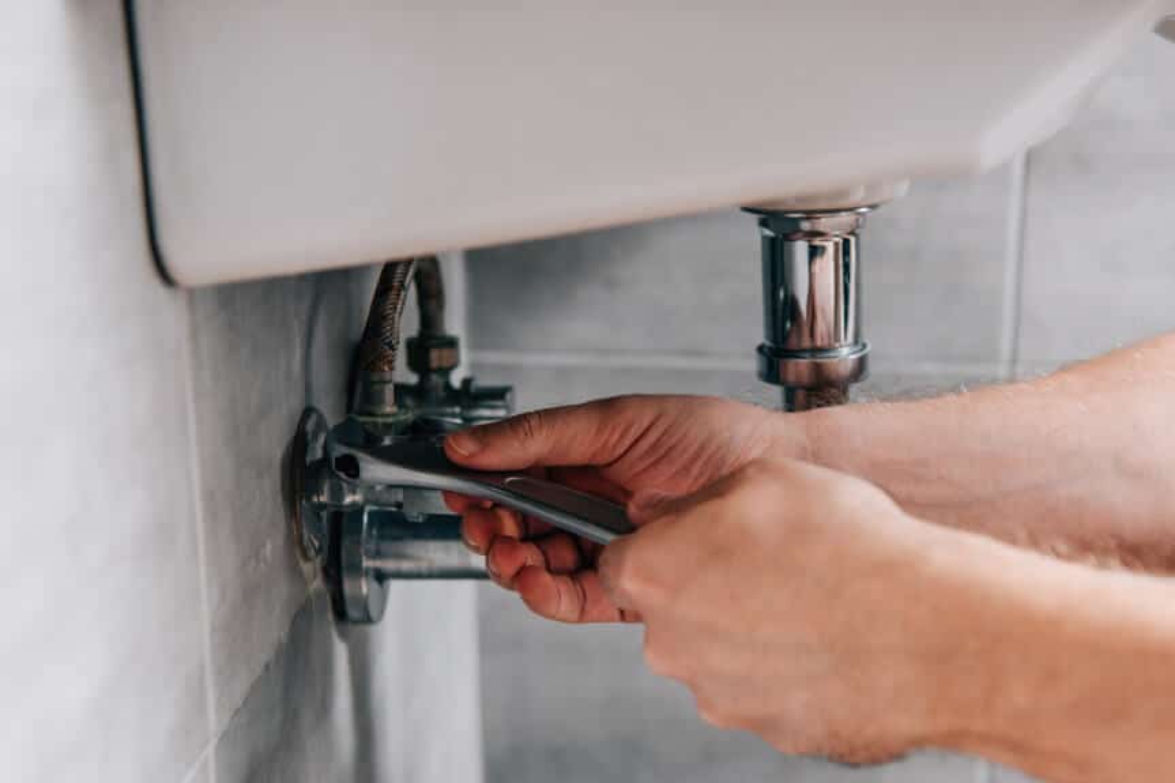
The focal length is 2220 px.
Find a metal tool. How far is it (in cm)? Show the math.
Pixel: (471, 482)
Opposite edges: (330, 444), (633, 527)
Size in the image = √((633 − 330)² + (527 − 444)²) = 314 px
Real size ≈ 13.0 cm
Distance from the camera = focal length × real size / size in the image = 2220 × 13.0 / 314 = 91.9 cm
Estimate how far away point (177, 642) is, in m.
0.84
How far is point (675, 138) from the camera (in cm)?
76.3
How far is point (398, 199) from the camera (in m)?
0.79
